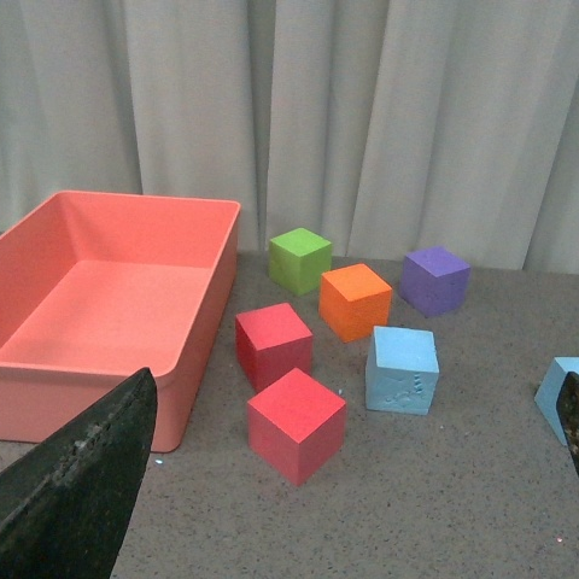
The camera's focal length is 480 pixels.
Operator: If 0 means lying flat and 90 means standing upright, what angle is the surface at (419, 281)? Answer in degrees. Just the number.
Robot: 90
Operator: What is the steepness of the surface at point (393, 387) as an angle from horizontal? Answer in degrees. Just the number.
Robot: 88
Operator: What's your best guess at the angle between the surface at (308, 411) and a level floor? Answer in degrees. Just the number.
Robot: 2
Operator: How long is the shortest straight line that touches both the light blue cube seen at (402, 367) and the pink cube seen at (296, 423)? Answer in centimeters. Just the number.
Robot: 5.6
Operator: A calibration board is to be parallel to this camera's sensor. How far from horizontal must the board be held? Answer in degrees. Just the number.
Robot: 58
